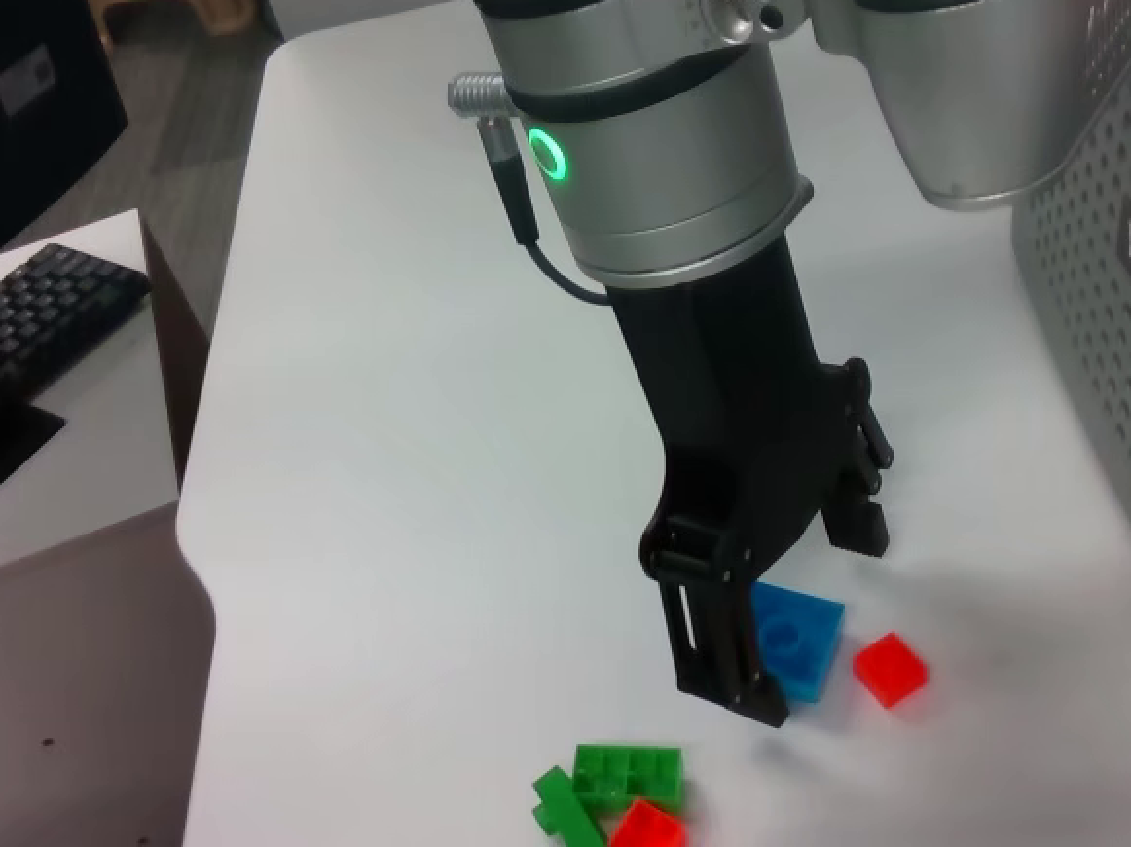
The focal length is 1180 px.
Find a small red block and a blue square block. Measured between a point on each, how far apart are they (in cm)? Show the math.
Small red block: at (888, 670), depth ≈ 35.3 cm
Blue square block: at (799, 624), depth ≈ 36.8 cm
Offset across the image ≈ 2.6 cm
Depth offset = 36.8 − 35.3 = 1.5 cm
Distance = √(offset across the image² + depth offset²) = √(2.6² + 1.5²) = 3.0 cm
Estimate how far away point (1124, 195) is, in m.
0.323
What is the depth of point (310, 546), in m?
0.442
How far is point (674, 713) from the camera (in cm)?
36.4
